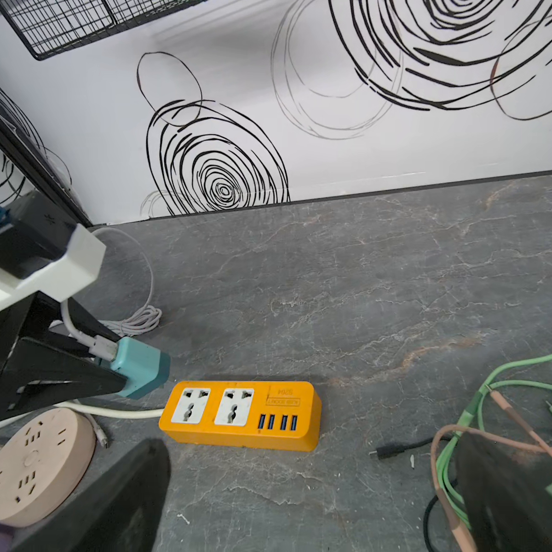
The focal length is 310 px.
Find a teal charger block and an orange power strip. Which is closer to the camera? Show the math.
Teal charger block: pixel (142, 363), depth ~ 24.7 cm
Orange power strip: pixel (255, 415), depth ~ 28.8 cm
Comparison: 24.7 < 28.8
Answer: teal charger block
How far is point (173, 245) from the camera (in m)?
0.596
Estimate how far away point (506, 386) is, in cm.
27.6
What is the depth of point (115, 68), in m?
0.547
